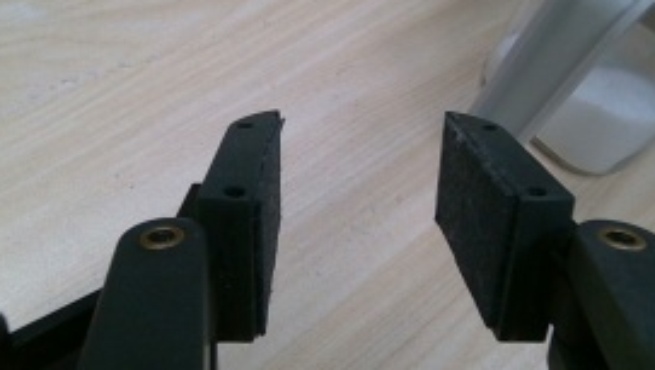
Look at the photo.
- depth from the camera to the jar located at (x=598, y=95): 0.176 m
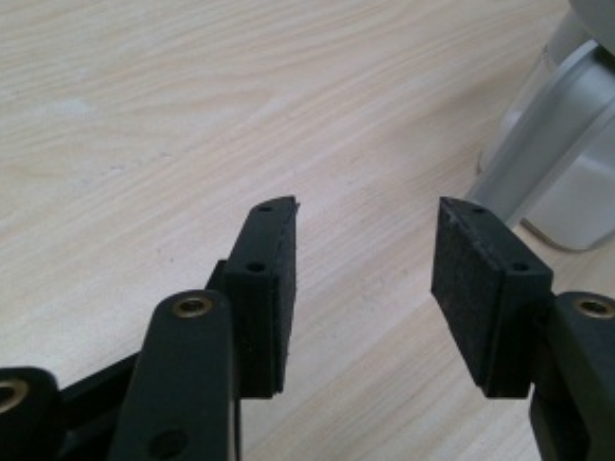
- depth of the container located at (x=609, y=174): 0.163 m
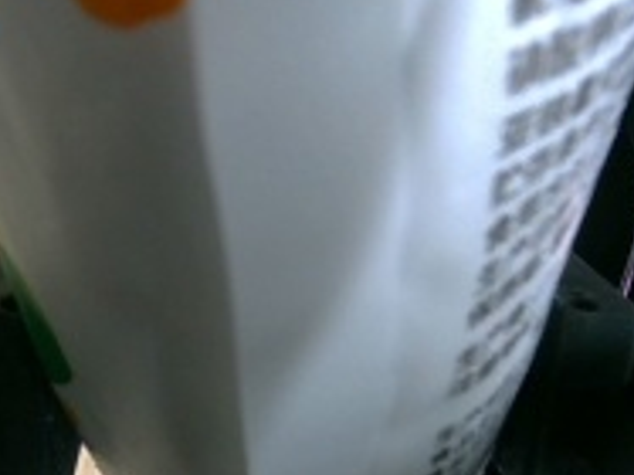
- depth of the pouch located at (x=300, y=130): 0.044 m
